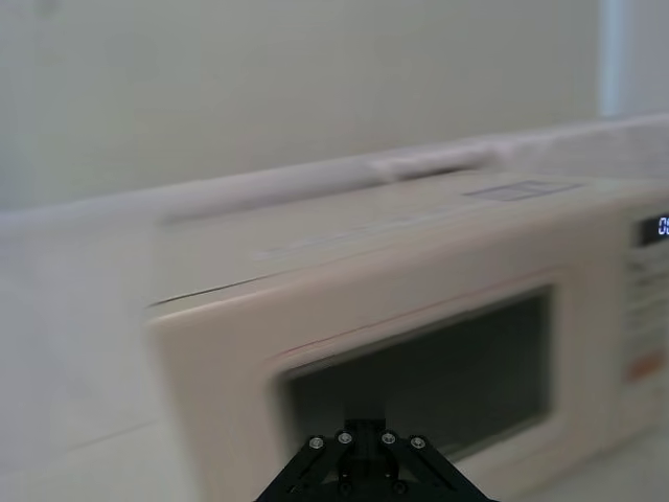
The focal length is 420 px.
the surface at (74, 460)/the surface at (277, 232) farther from lens = surface at (74, 460)
the surface at (520, 379) depth from viewpoint (cm) = 31.9
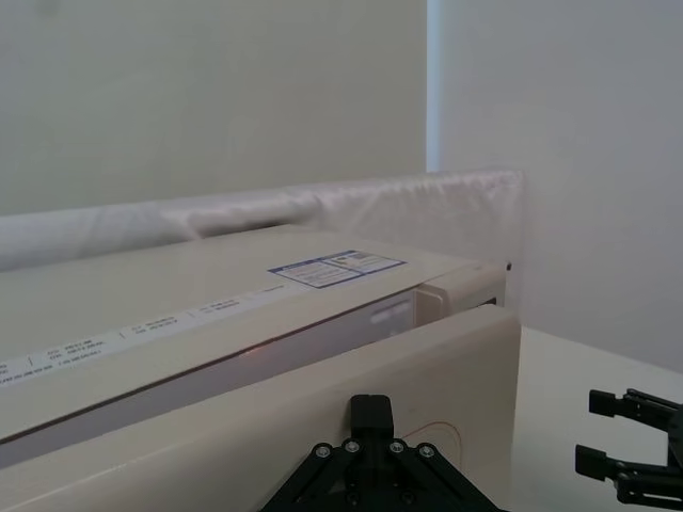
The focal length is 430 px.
the surface at (307, 179)/the surface at (108, 160) farther from lens = surface at (307, 179)
the surface at (311, 152) depth from viewpoint (cm) = 71.8
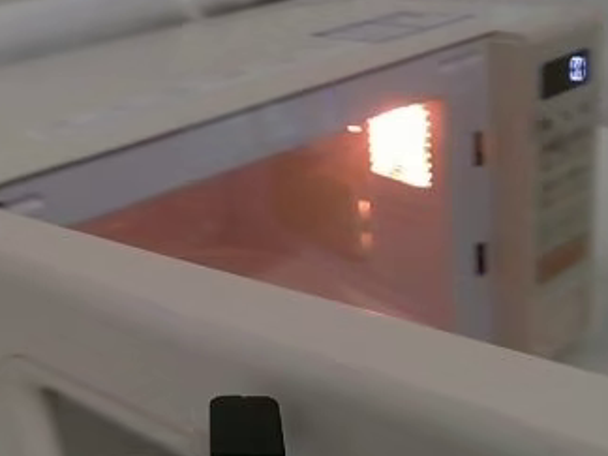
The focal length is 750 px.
the surface at (273, 62)/the surface at (513, 276) farther from lens = surface at (513, 276)
the surface at (15, 308) depth from viewpoint (cm) = 23.8
